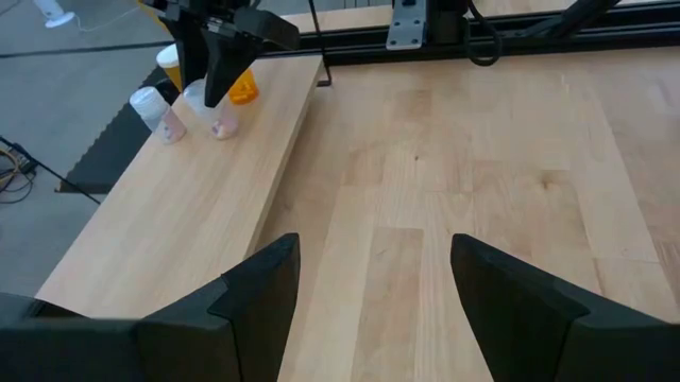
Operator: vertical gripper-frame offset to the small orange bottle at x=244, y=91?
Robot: 3.0 cm up
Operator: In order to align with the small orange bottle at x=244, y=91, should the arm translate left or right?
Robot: left
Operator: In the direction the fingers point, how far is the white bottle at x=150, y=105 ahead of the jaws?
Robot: around 28.7 cm
